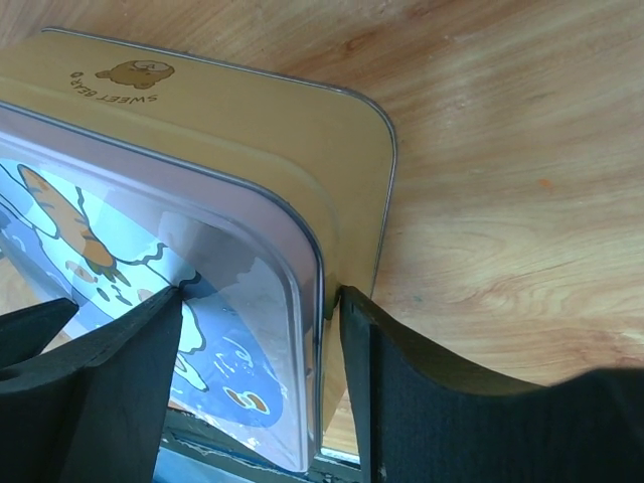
Input: please estimate depth for pixel (592, 207)
Measure in cm. Leave out the unit.
Output: 13.3
Input: I'm trying to figure out if pixel (306, 418) or pixel (128, 407) is closer to the camera. Which?
Output: pixel (128, 407)
Input: Depth reading at pixel (483, 192) (cm)? Leave out the unit.
Output: 14.4
Input: Report the depth difference of pixel (343, 171) with respect to pixel (591, 385). Measure in cm. Leave out the unit.
Output: 8.7
